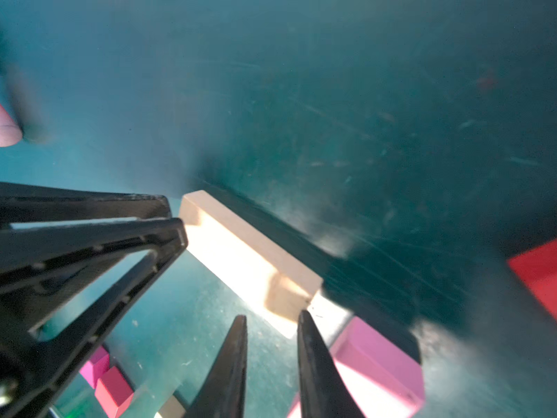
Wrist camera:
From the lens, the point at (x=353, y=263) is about 9.8 centimeters away.
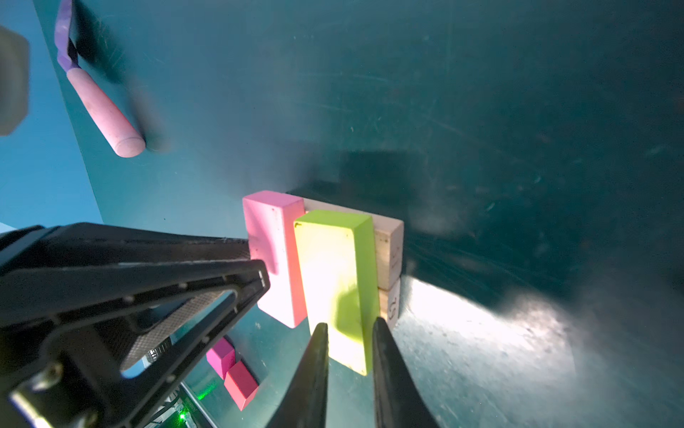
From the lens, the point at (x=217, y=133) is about 16.8 centimeters away.
